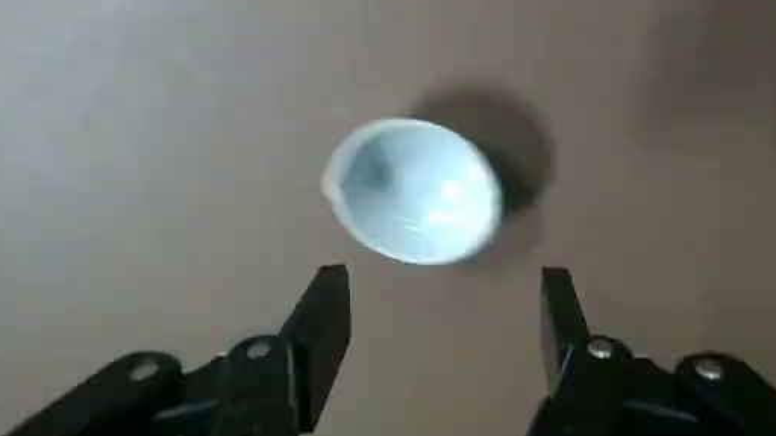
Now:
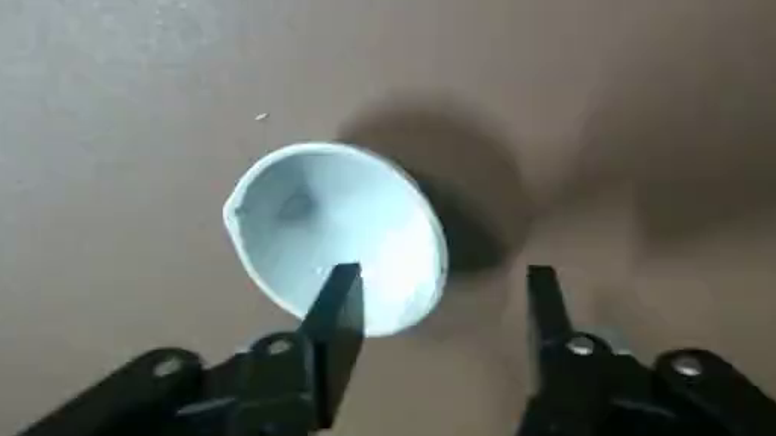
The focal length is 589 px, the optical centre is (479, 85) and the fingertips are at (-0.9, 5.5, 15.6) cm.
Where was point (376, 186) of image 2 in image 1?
[444, 150]
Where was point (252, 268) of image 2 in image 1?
[351, 223]
